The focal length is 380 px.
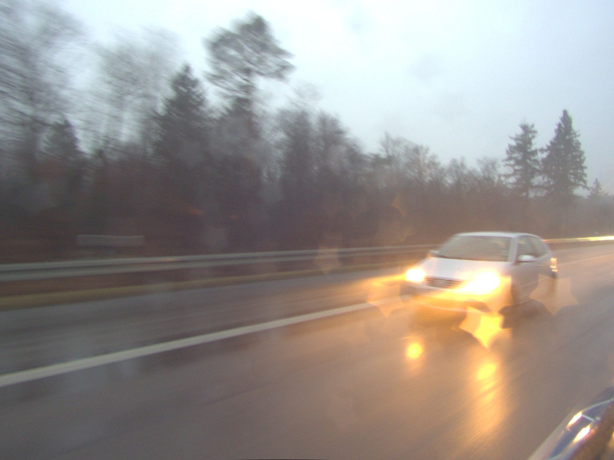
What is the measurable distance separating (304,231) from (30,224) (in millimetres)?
19838

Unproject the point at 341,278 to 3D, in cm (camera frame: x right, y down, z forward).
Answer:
(101, 137, 1142)

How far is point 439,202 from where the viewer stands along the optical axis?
52.2 metres

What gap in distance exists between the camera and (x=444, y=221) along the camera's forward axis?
51.8m

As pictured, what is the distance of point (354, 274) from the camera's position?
494 inches

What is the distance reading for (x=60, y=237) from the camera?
2579 cm

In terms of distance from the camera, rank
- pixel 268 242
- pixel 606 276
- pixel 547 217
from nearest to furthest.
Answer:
pixel 606 276
pixel 268 242
pixel 547 217

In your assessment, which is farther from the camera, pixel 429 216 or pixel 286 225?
pixel 429 216

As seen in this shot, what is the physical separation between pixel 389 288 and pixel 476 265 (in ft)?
10.3

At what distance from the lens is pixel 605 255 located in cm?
2212

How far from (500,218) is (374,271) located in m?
70.1

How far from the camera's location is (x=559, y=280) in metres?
8.17

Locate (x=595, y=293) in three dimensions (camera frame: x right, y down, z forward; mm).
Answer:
(6519, 1381, 9080)

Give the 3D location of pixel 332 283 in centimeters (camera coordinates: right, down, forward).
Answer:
(67, 141, 1046)

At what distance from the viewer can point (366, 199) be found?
5568 centimetres

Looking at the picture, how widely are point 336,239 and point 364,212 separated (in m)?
19.0

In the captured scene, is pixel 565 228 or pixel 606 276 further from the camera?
pixel 565 228

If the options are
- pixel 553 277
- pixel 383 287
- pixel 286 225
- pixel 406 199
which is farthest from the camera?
pixel 406 199

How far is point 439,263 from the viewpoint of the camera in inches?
279

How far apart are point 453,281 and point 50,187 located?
32.4 m

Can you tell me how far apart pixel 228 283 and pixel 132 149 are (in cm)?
2588

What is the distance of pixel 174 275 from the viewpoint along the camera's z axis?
44.1 ft

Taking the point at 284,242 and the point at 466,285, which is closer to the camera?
the point at 466,285
